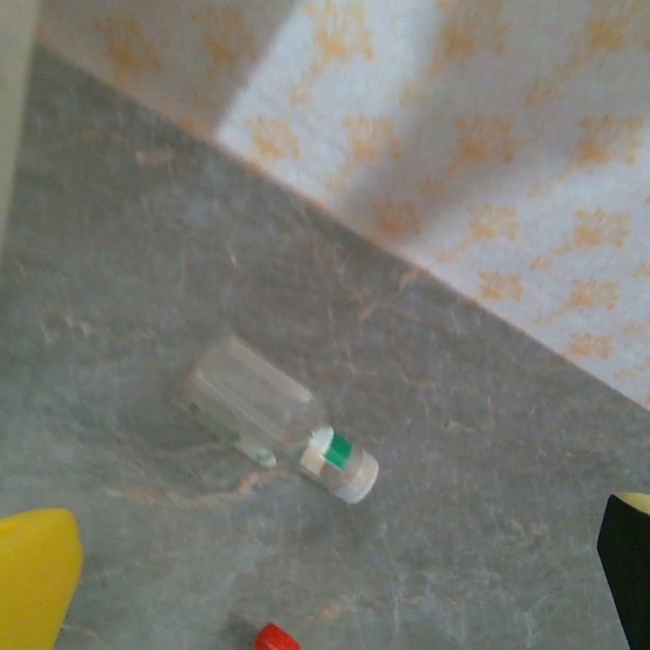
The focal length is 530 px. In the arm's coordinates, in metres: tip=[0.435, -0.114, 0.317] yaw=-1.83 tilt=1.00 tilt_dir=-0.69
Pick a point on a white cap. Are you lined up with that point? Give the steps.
White cap: at (362, 481)
Going straight down, the gripper lands at: (79, 554)
Error right in the picture ≈ 0.182 m
Error up in the picture ≈ 0.051 m
Picture right, in the arm's axes = (cos(yaw), sin(yaw)) = (cos(-1.83), sin(-1.83)) = (-0.256, -0.967)
Picture up, in the arm's axes = (-sin(yaw), cos(yaw)) = (0.967, -0.256)
Move = error right × picture right + error up × picture up = 0.182 × (-0.256, -0.967) + 0.051 × (0.967, -0.256) = (0.003, -0.189) m
New position = tip + move = (0.435, -0.114) + (0.003, -0.189) = (0.438, -0.303) m
Length of the move = √(0.003² + (-0.189)²) = 0.189 m
Lined up (within 0.02 m)? 0.189 ≥ 0.02, so no
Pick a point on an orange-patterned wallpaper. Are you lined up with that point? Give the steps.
Orange-patterned wallpaper: at (568, 161)
Going straight down, the gripper lands at: (79, 554)
Error right in the picture ≈ 0.292 m
Error up in the picture ≈ 0.294 m
Picture right, in the arm's axes = (cos(yaw), sin(yaw)) = (cos(-1.83), sin(-1.83)) = (-0.256, -0.967)
Picture up, in the arm's axes = (-sin(yaw), cos(yaw)) = (0.967, -0.256)
Move = error right × picture right + error up × picture up = 0.292 × (-0.256, -0.967) + 0.294 × (0.967, -0.256) = (0.210, -0.358) m
New position = tip + move = (0.435, -0.114) + (0.210, -0.358) = (0.645, -0.472) m
Length of the move = √(0.210² + (-0.358)²) = 0.415 m
Lined up (within 0.02 m)? 0.415 ≥ 0.02, so no
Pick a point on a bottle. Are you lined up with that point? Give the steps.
Bottle: at (245, 398)
Going straight down, the gripper lands at: (79, 554)
Error right in the picture ≈ 0.084 m
Error up in the picture ≈ 0.101 m
Picture right, in the arm's axes = (cos(yaw), sin(yaw)) = (cos(-1.83), sin(-1.83)) = (-0.256, -0.967)
Picture up, in the arm's axes = (-sin(yaw), cos(yaw)) = (0.967, -0.256)
Move = error right × picture right + error up × picture up = 0.084 × (-0.256, -0.967) + 0.101 × (0.967, -0.256) = (0.076, -0.107) m
New position = tip + move = (0.435, -0.114) + (0.076, -0.107) = (0.511, -0.221) m
Length of the move = √(0.076² + (-0.107)²) = 0.131 m
Lined up (within 0.02 m)? 0.131 ≥ 0.02, so no
